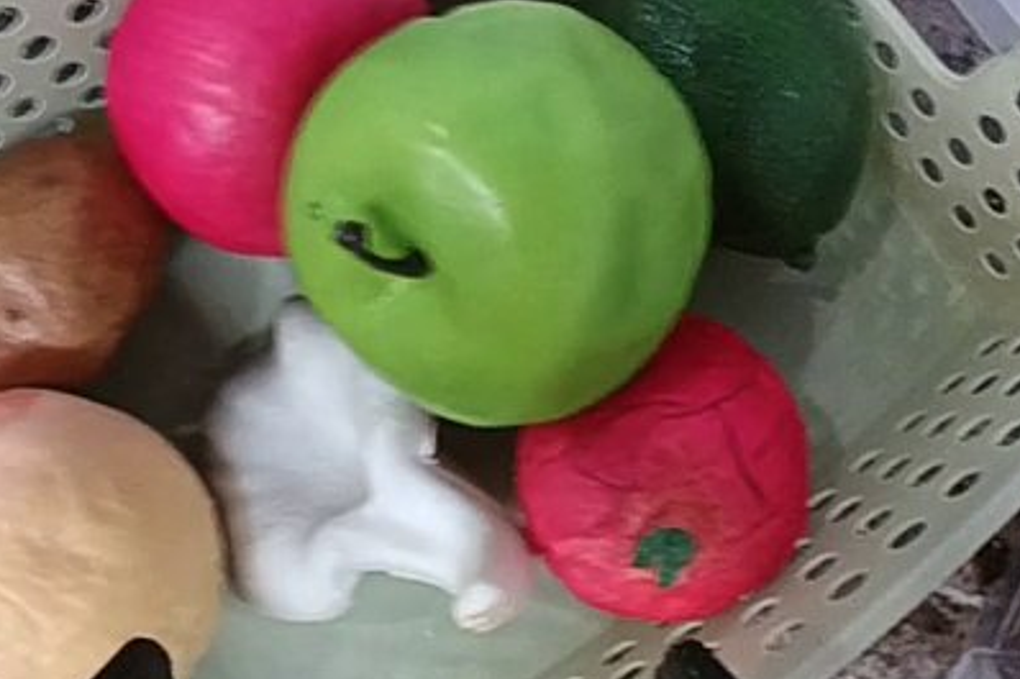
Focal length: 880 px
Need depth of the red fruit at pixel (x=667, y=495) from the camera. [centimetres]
14.9 centimetres
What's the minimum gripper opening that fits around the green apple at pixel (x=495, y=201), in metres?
0.070 metres
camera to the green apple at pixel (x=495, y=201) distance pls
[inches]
5.0 inches
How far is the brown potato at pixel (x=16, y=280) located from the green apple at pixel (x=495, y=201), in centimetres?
11.6 centimetres
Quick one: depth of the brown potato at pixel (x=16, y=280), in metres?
0.184 metres
